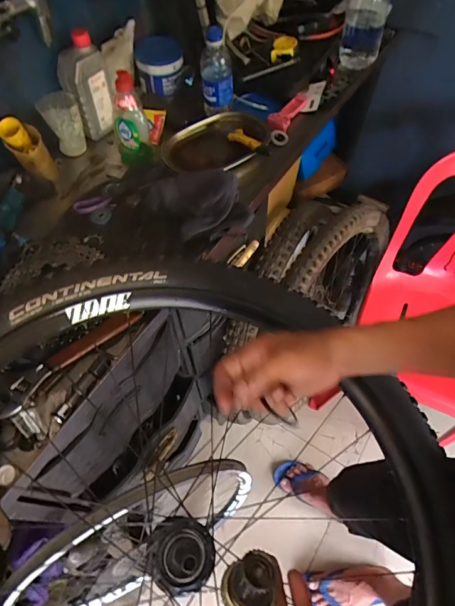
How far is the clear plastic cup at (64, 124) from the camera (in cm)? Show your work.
Edge pixels: (48, 93), (83, 153)
Physical size ~ 13.4 cm
Apparent size = sqrt((83 - 48)**2 + (153 - 93)**2) = 69 px
Focal length ~ 390 px
Depth = focal length * physical size / apparent size = 390 * 13.4 / 69 = 75.7 cm
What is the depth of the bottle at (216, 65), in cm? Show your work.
Edge pixels: (210, 25), (220, 111)
Physical size ~ 17.6 cm
Apparent size = sqrt((220 - 210)**2 + (111 - 25)**2) = 87 px
Depth = focal length * physical size / apparent size = 390 * 17.6 / 87 = 78.9 cm
